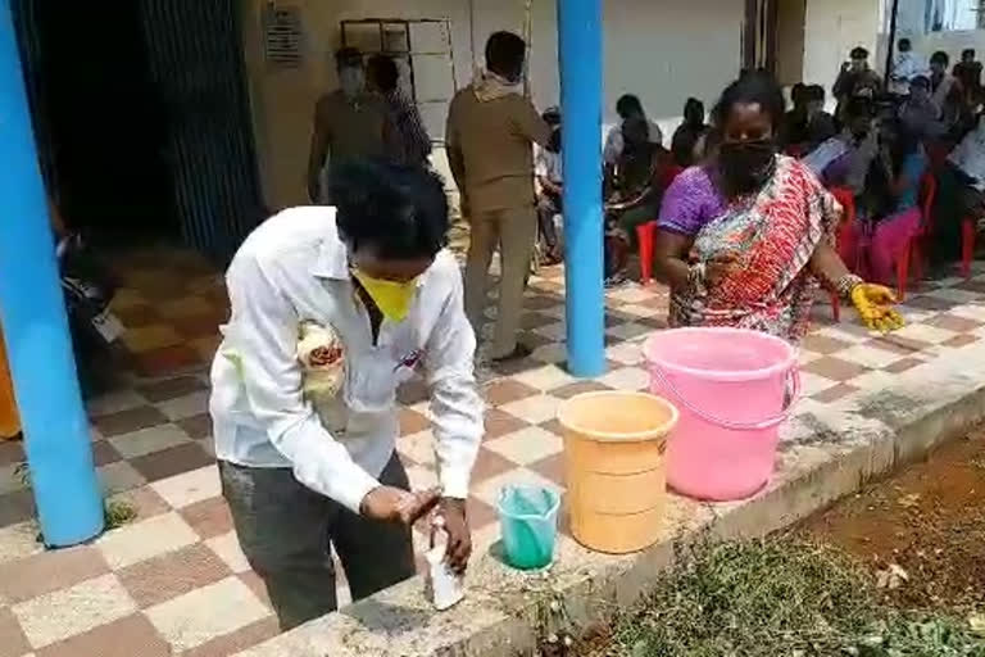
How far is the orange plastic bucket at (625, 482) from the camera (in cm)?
223.0
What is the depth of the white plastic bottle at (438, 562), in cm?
204.5
